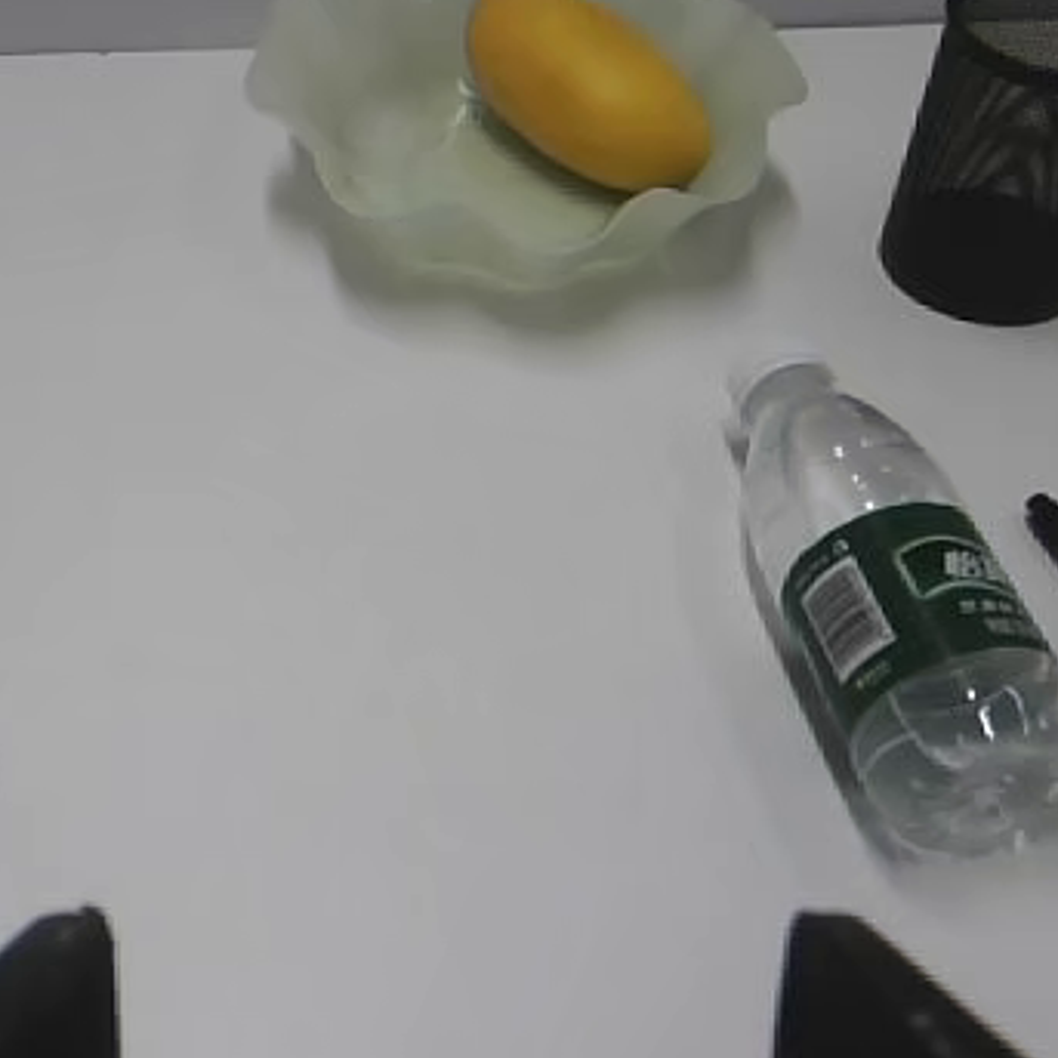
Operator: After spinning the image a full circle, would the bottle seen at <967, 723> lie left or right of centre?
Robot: Right.
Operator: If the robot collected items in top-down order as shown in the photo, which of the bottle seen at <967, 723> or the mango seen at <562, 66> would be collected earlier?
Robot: The mango.
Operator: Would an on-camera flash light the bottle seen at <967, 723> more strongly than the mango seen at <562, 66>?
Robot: Yes.
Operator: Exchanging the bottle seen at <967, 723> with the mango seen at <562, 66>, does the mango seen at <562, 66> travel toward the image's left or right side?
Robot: Right.
